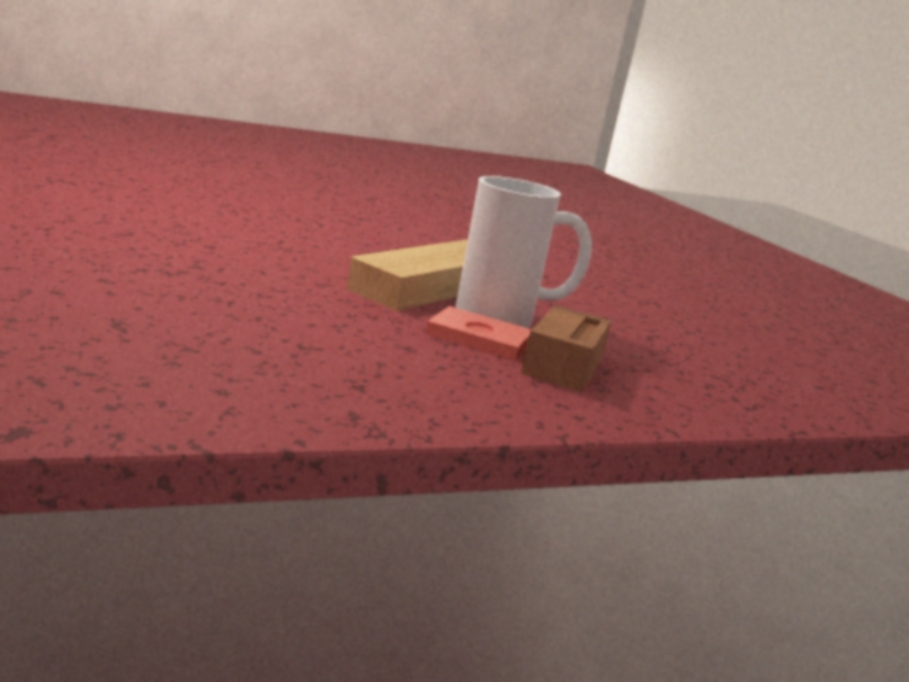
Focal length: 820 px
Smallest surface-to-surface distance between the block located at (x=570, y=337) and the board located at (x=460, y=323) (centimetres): 1.0
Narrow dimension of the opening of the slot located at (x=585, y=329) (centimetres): 1.2
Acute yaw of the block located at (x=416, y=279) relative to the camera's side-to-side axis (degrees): 52
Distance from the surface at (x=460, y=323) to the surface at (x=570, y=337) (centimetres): 9.2
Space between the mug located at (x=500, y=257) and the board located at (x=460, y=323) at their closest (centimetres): 0.5
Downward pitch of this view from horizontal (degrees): 21
